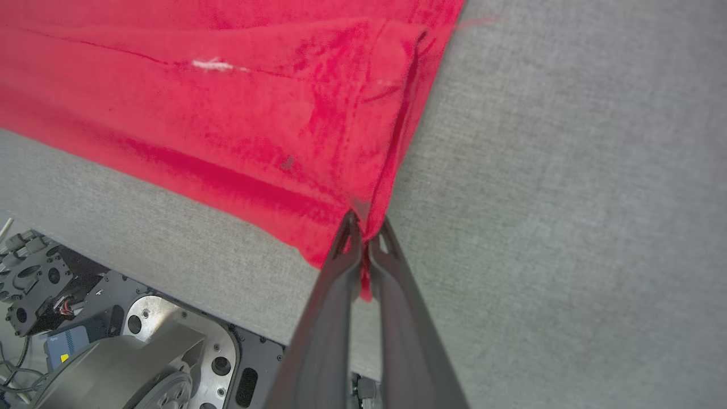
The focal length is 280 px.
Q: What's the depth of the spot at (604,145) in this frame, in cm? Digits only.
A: 11.1
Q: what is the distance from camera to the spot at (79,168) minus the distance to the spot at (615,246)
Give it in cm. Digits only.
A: 3.7
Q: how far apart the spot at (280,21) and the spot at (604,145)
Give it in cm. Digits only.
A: 14.6
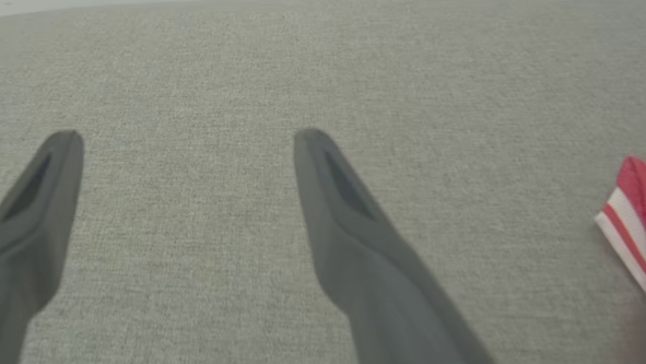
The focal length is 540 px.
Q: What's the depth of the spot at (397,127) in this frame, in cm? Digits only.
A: 29.6
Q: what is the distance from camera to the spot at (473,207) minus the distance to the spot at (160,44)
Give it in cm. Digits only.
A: -12.4
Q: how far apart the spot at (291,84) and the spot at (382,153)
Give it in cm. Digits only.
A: 8.0
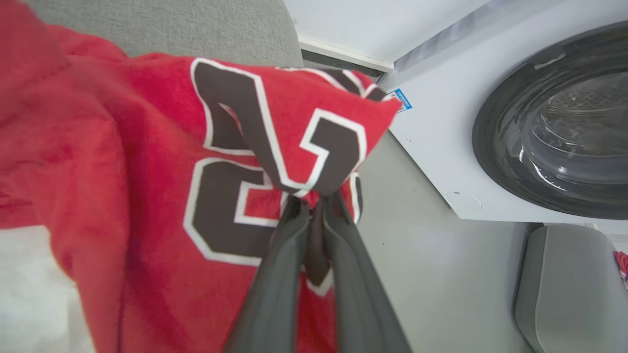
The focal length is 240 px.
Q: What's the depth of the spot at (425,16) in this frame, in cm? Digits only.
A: 53.9
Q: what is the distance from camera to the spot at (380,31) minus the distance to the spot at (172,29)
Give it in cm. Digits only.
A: 40.7
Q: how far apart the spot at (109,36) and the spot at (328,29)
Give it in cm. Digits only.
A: 49.2
